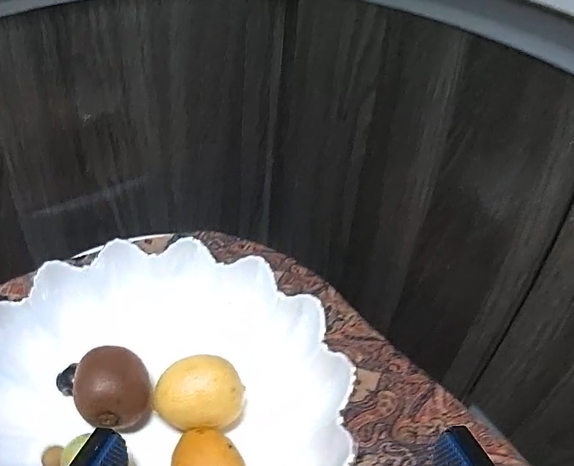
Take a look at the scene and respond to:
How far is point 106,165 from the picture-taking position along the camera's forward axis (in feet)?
1.615

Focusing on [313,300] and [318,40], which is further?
[318,40]

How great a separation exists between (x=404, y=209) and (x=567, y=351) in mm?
195

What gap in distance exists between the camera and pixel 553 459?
30.7 cm

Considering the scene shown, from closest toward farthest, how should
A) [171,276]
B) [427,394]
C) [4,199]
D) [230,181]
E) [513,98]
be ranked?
[513,98] < [427,394] < [171,276] < [4,199] < [230,181]

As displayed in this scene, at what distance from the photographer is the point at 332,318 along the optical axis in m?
0.405

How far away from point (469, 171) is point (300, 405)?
0.727 ft

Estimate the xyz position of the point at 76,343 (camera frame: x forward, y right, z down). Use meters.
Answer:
(0.334, -0.174, 0.086)

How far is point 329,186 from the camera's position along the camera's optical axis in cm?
50.9

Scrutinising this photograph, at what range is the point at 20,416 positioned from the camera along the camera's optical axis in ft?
0.896

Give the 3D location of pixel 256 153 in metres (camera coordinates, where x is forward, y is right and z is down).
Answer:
(0.604, -0.040, -0.108)

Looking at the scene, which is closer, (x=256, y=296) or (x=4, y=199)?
(x=256, y=296)

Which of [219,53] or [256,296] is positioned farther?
[219,53]

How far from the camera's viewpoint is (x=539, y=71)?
259 millimetres

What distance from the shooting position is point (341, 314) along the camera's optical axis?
0.411m

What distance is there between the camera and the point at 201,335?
35.8 centimetres

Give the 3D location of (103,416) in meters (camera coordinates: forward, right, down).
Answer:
(0.264, -0.123, 0.118)

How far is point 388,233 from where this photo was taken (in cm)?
44.0

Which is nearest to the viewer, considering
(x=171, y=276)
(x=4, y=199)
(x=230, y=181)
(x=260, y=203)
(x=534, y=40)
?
(x=534, y=40)

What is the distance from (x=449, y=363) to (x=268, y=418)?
0.648 ft

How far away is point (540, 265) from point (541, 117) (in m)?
0.110

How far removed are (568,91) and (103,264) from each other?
377mm

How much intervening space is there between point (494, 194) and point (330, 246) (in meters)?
0.245
